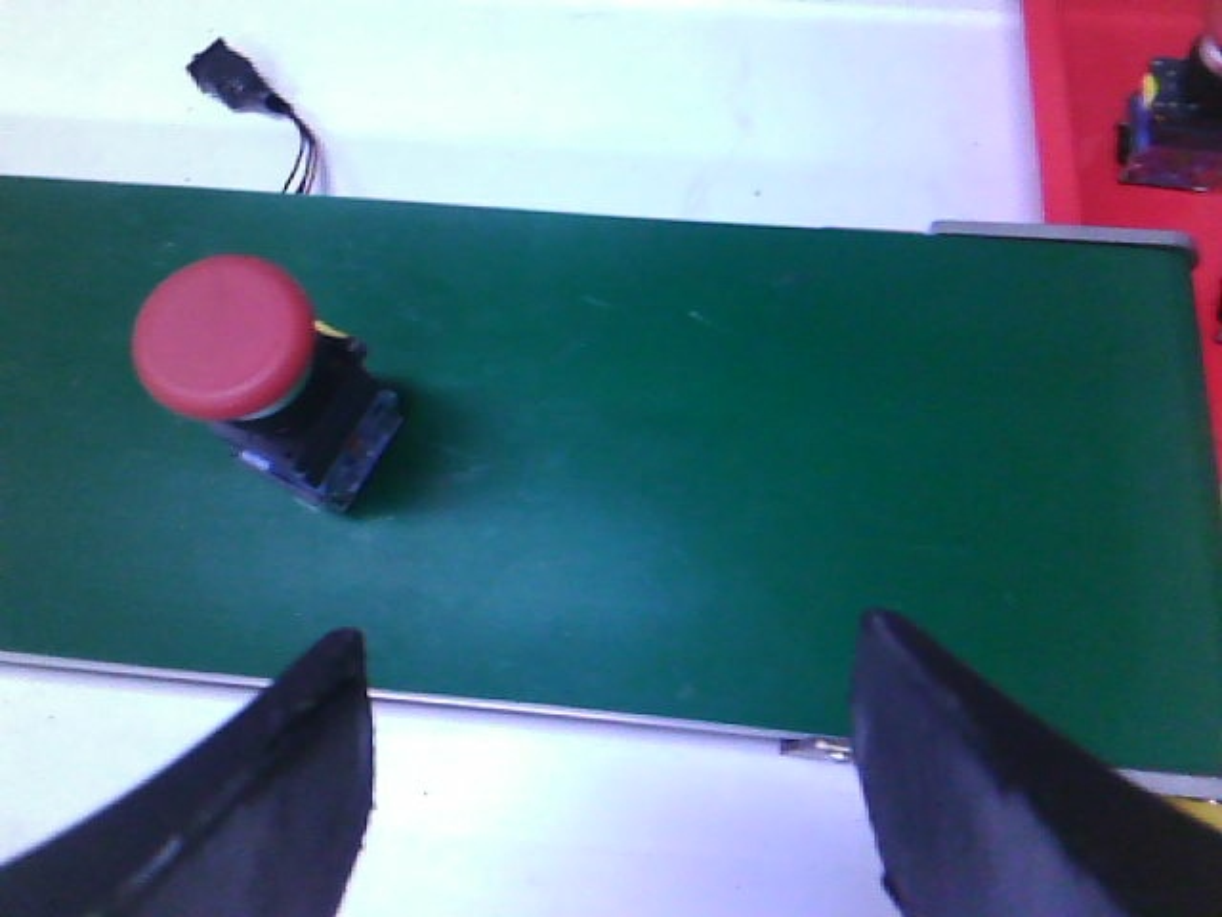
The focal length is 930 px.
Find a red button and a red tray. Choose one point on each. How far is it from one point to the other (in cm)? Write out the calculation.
Red button: pixel (222, 339), depth ~ 19.1 cm
Red tray: pixel (1093, 48), depth ~ 38.5 cm
Offset in the image plane ~ 30.7 cm
Depth offset = 38.5 - 19.1 = 19.4 cm
Distance = sqrt(offset in the image plane**2 + depth offset**2) = sqrt(30.7**2 + 19.4**2) = 36.3 cm
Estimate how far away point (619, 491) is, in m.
0.260
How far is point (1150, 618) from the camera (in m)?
0.243
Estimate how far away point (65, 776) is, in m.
0.302
